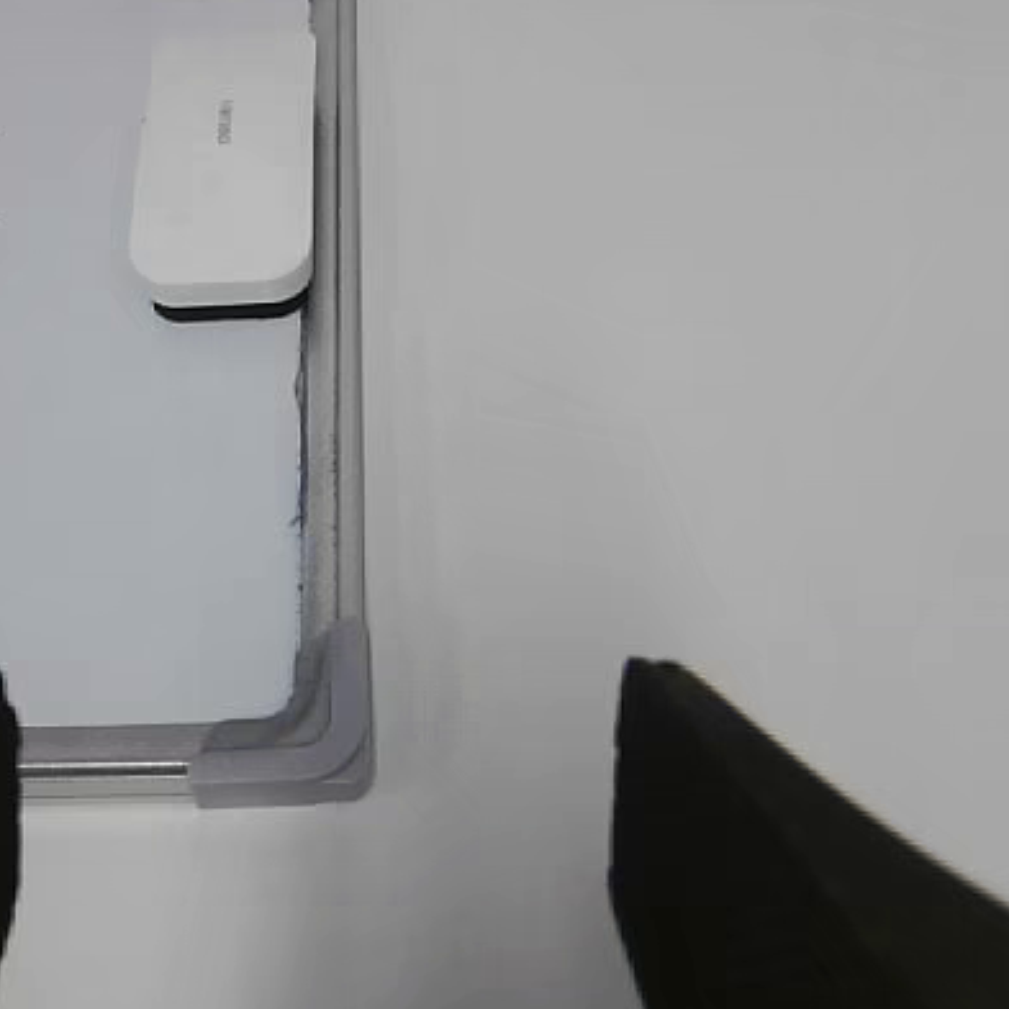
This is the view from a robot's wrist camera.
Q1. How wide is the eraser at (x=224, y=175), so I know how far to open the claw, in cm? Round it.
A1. Approximately 6 centimetres

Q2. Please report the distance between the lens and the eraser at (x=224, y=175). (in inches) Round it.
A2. Approximately 17 inches

